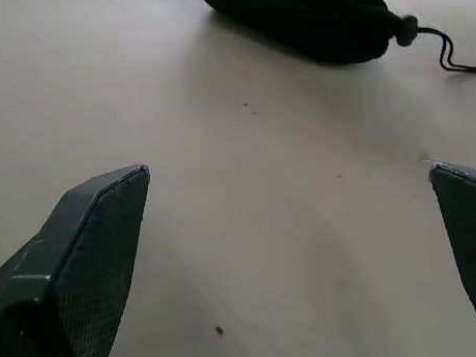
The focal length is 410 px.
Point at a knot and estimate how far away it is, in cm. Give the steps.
Pixel: (408, 28)
Endpoints: (407, 16), (407, 46)
Size in the image = 46 − 16 = 30 px
Real size ≈ 1.9 cm
Depth = focal length × real size ÷ size in the image = 410 × 1.9 ÷ 30 = 26.0 cm
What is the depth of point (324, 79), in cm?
25.9
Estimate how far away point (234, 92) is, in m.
0.223
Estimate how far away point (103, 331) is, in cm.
7.2
